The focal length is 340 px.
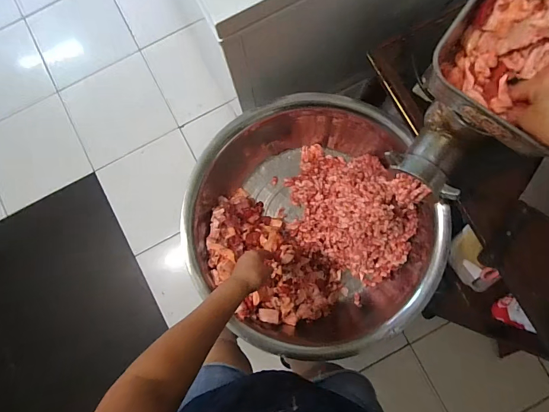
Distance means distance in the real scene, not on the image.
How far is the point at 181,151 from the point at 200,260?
0.746 meters

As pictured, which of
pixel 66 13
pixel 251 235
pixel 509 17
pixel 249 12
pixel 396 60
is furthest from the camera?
pixel 66 13

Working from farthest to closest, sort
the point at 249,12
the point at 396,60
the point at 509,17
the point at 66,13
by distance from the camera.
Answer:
1. the point at 66,13
2. the point at 396,60
3. the point at 249,12
4. the point at 509,17

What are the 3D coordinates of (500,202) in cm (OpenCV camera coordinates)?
(43.1, -0.6, 65.3)

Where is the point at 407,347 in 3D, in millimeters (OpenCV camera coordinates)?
(507, 541, 1312)

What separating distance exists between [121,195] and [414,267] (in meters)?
1.107

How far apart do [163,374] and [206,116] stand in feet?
3.800

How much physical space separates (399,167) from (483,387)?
108.9 centimetres

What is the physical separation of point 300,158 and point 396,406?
3.472ft

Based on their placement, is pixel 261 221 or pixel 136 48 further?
pixel 136 48

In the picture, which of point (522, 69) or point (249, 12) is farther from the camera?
point (249, 12)

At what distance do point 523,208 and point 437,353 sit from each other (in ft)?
2.751

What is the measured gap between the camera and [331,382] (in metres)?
0.684

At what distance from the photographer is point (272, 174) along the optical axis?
0.965 m

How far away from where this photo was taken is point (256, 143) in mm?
1031

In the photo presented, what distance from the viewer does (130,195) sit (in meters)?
1.377

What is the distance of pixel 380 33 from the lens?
0.849 m

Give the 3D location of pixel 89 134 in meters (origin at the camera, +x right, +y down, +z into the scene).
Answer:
(-0.763, -0.294, 1.412)

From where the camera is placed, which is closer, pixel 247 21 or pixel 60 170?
pixel 247 21

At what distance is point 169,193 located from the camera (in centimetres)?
142.6

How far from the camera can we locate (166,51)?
1401 millimetres

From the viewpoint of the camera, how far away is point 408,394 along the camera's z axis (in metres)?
1.311

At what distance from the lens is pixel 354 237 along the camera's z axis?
835mm
